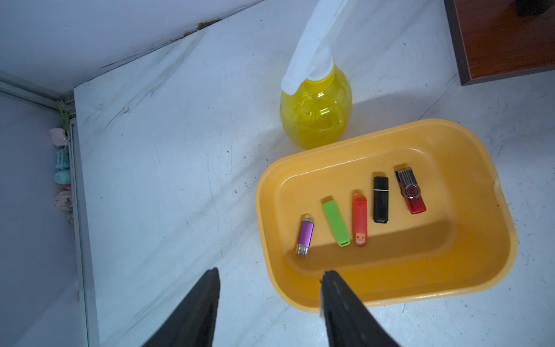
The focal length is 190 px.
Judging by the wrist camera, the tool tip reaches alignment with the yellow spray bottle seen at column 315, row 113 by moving up.
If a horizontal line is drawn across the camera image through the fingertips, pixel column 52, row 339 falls below it.
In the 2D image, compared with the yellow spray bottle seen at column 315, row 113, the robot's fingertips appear lower.
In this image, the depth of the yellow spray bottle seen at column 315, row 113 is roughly 21 cm.
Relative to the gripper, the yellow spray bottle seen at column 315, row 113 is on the right.
